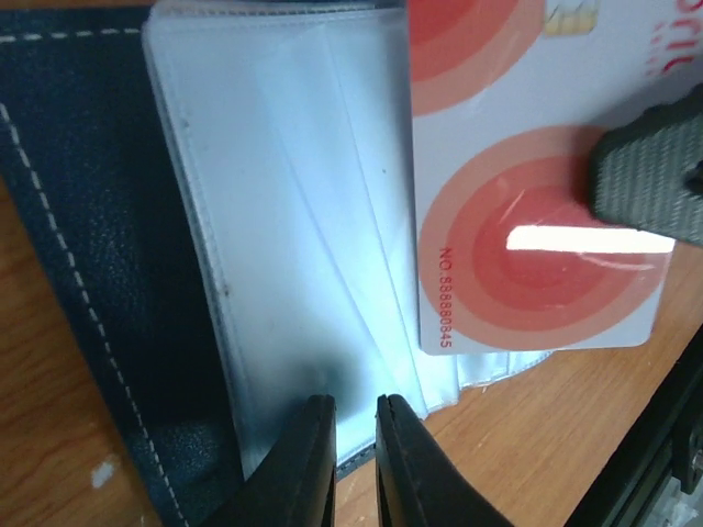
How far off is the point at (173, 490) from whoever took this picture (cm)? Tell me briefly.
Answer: 8.2 centimeters, roughly.
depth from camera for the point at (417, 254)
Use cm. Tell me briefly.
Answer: I'd estimate 9.7 centimeters.
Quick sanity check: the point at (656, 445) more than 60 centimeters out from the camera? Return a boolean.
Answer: False
